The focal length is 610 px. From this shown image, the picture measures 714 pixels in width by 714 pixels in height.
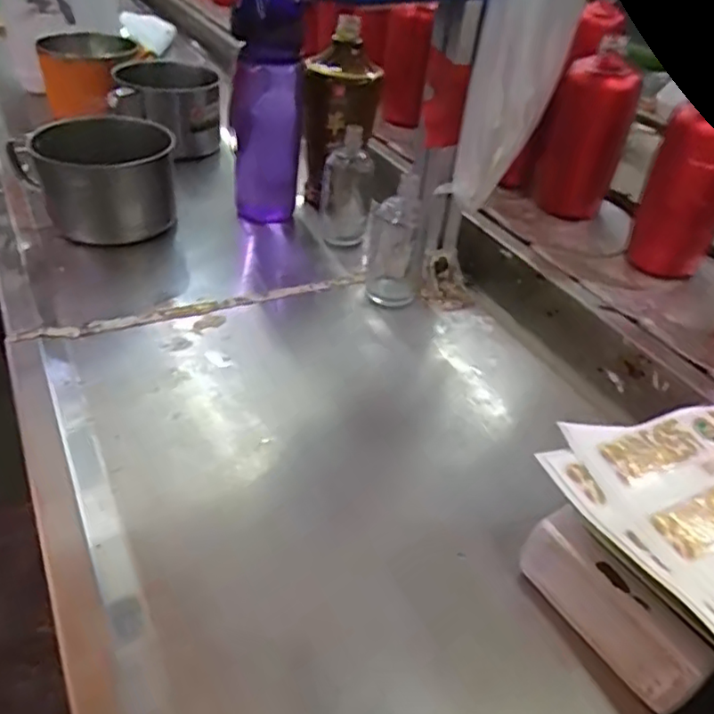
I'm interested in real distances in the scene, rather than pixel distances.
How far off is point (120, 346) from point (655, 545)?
0.415m

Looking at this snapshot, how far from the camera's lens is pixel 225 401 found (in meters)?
0.479

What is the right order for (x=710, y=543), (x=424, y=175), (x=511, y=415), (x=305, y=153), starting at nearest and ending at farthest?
(x=710, y=543)
(x=511, y=415)
(x=424, y=175)
(x=305, y=153)

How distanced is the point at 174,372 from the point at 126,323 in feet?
0.253

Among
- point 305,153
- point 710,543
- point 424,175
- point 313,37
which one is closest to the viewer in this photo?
point 710,543

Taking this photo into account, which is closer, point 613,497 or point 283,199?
point 613,497

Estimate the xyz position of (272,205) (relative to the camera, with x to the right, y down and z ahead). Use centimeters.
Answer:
(-9.5, -17.1, 69.0)

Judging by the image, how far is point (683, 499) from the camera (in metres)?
0.360

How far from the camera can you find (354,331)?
1.912 feet

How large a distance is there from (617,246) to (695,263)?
0.087 meters

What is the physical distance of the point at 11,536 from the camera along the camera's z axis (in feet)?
3.062

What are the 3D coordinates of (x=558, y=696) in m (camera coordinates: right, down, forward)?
(0.116, 0.195, 0.351)

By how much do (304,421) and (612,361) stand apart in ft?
0.911

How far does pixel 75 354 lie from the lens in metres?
0.486

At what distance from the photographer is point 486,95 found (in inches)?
16.48

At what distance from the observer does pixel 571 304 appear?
1.900ft

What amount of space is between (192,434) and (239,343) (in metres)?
0.110

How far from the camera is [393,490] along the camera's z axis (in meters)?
0.517

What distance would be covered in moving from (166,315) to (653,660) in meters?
0.435

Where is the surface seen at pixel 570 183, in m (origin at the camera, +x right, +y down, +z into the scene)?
(0.244, -0.198, 0.702)

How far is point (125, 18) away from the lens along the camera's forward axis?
966 millimetres

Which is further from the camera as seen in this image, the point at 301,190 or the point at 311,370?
the point at 301,190

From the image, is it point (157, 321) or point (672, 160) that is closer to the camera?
point (157, 321)
